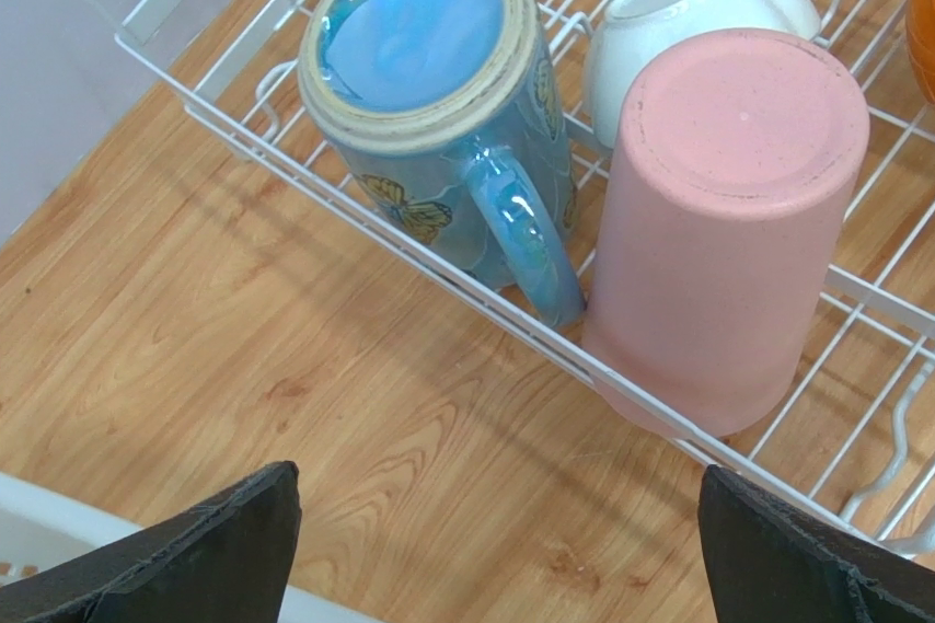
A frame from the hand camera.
Input: Starting above the blue patterned mug at pixel (425, 96), does the gripper need to move left in the image to reach the pink cup at pixel (729, 211)?
A) no B) yes
Output: A) no
Input: Relative to the gripper in the camera image, which side does the pink cup at pixel (729, 211) occupy, left or right?
A) left B) right
Output: B) right
